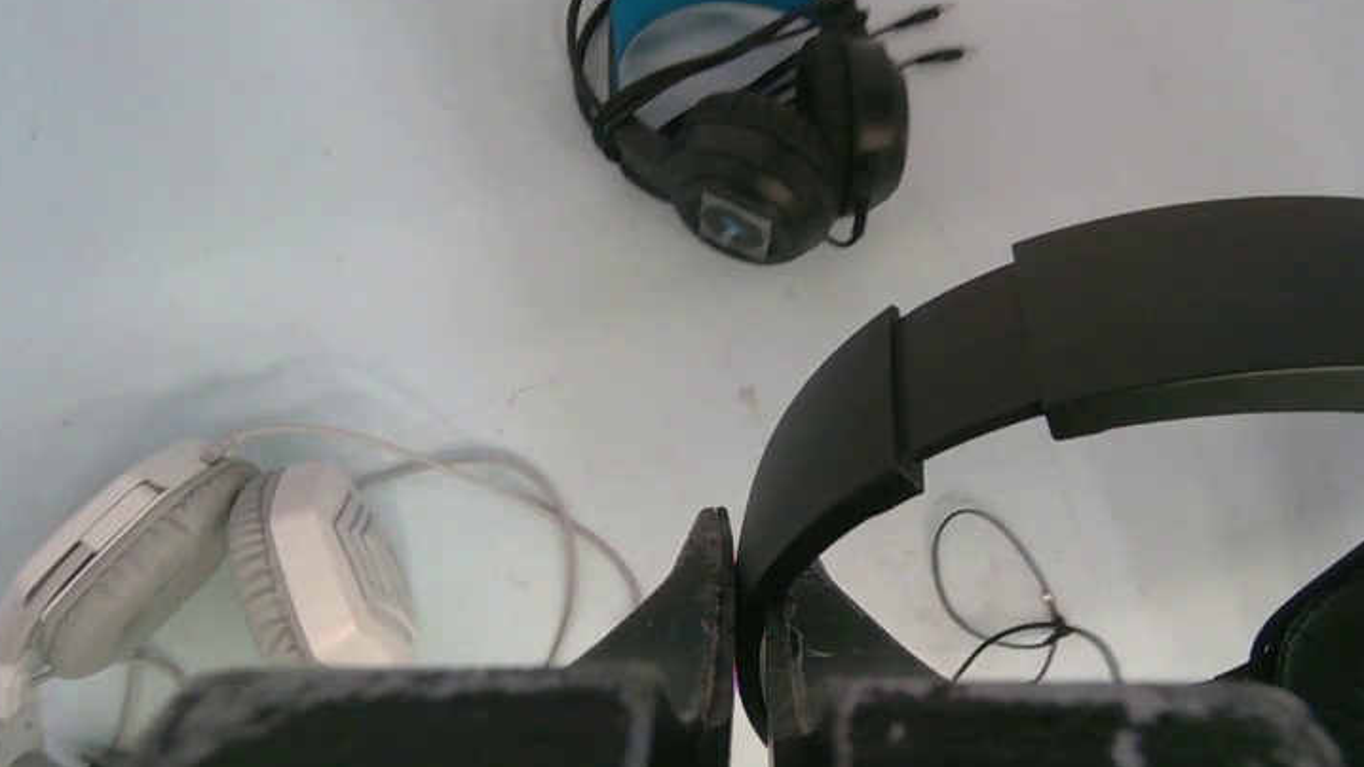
**Question:** Approaching the all-black headphones located at x=1262, y=304 to sweep it over to the black earcup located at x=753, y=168: come at it from the right or left, in camera terms?
**Answer:** Right

**Question:** If a crop box centered on the black earcup were slid until it was centered on the white headphones located at x=194, y=513, would it slide right or left?
**Answer:** Left

**Question:** To make the white headphones located at x=194, y=513 as far from the camera as the all-black headphones located at x=1262, y=304, which way would the white headphones located at x=194, y=513 need to move, toward the camera or away from the camera?
**Answer:** Toward the camera

**Question:** Does moving the white headphones located at x=194, y=513 leftward, as the camera sees it, eat into the gap between it and the all-black headphones located at x=1262, y=304?
**Answer:** No

